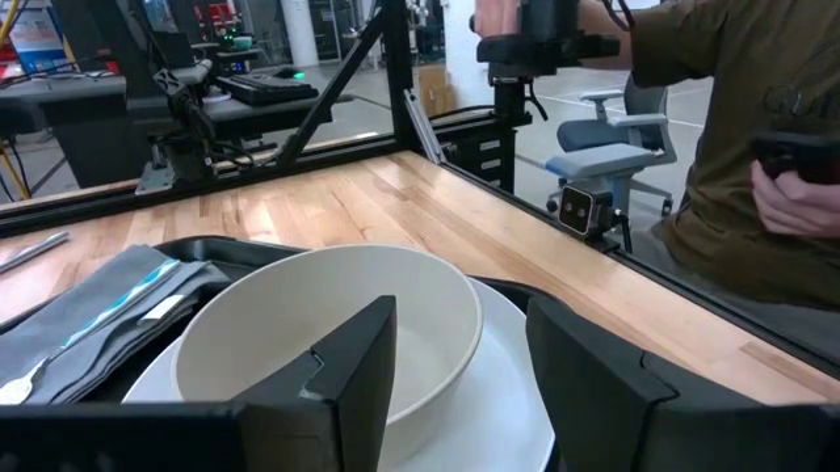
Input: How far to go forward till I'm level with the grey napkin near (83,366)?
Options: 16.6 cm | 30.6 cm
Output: 16.6 cm
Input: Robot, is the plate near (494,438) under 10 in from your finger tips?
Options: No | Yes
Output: Yes
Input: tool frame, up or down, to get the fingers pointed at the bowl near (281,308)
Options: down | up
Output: down
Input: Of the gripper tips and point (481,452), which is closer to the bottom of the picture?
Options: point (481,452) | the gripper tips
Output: point (481,452)
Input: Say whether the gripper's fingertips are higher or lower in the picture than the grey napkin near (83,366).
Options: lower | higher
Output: higher
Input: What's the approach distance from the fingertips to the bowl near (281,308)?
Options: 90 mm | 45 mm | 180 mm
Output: 180 mm
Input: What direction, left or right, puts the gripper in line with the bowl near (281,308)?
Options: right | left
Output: left
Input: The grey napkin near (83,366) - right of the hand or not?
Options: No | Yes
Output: No
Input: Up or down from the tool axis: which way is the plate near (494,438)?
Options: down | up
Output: down
